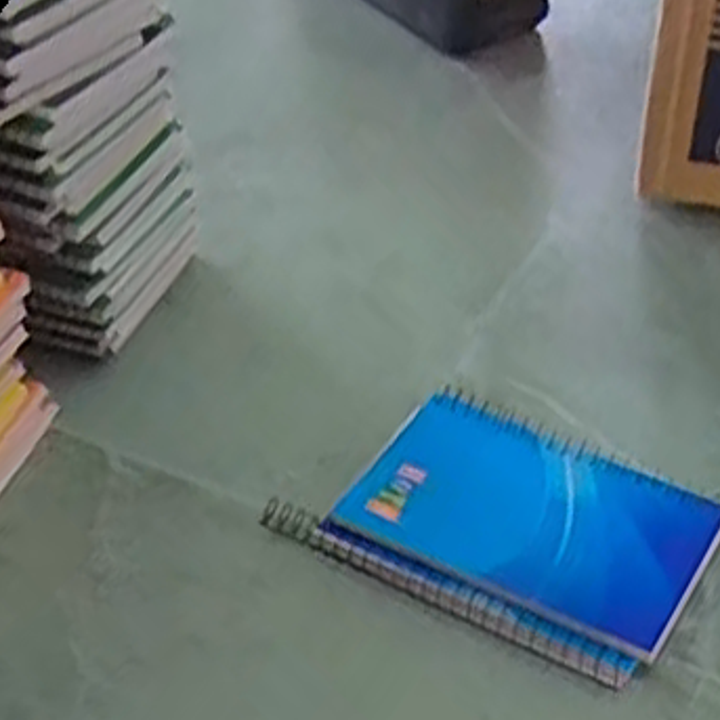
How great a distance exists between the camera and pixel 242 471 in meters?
0.537

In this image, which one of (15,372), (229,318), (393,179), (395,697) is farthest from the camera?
(393,179)

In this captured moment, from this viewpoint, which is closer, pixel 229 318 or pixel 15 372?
pixel 15 372

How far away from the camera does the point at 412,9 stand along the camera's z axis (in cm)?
82.3

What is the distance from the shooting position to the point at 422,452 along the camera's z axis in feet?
1.686

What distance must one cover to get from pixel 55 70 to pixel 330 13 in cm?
40.6

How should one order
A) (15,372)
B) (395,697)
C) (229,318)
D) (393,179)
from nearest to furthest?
(395,697)
(15,372)
(229,318)
(393,179)

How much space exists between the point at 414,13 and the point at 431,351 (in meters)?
0.322

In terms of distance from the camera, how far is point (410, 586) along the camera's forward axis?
0.473 metres

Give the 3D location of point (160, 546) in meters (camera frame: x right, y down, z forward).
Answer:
(-0.078, 0.073, 0.503)

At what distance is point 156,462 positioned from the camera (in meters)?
0.543

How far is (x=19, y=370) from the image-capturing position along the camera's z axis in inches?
21.26

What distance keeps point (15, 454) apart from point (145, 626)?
109 millimetres

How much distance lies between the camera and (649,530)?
47.9cm

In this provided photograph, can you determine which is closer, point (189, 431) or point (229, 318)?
point (189, 431)

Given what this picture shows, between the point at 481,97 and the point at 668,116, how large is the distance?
6.98 inches

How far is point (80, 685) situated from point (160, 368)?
17.5 centimetres

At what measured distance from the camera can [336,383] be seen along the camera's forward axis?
1.922 ft

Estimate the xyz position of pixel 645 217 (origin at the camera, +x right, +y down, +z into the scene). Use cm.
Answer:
(14.4, -7.2, 64.5)

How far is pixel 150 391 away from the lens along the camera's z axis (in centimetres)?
57.8

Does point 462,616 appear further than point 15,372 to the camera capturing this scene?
No

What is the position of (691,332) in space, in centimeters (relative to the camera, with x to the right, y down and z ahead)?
(15.0, -1.2, 57.8)

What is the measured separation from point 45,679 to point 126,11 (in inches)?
10.50
